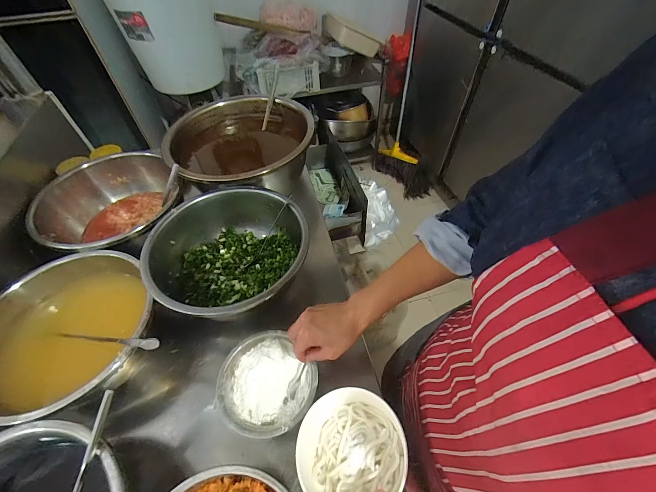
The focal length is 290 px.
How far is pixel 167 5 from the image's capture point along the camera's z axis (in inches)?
45.62

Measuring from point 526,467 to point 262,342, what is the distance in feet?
1.27

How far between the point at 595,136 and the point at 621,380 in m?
0.14

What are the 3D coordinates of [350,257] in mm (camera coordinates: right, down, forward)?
(85, 46, 1124)

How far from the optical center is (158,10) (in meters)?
1.20

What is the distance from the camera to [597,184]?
6.88 inches

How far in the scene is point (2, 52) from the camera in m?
0.69

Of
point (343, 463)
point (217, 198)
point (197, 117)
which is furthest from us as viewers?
point (197, 117)

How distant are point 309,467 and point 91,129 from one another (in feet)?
6.86

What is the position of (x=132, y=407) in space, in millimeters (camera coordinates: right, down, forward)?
(-369, 304, 556)

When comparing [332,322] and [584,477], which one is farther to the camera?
[332,322]

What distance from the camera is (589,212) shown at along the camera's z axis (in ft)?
0.56

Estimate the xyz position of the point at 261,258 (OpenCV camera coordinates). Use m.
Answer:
(-0.137, 0.025, 0.609)

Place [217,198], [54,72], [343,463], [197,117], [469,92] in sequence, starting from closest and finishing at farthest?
[343,463] → [469,92] → [217,198] → [197,117] → [54,72]

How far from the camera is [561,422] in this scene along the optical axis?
162 millimetres

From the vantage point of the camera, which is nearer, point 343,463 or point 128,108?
point 343,463

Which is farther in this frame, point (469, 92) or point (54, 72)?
point (54, 72)

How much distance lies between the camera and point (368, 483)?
0.34 metres

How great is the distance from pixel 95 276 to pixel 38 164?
1.389 ft

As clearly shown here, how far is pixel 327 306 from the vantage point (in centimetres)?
42.3

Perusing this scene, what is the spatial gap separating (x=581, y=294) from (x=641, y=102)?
0.11 metres

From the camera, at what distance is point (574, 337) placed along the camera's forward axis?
158mm

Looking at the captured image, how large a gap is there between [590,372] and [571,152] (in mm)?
135
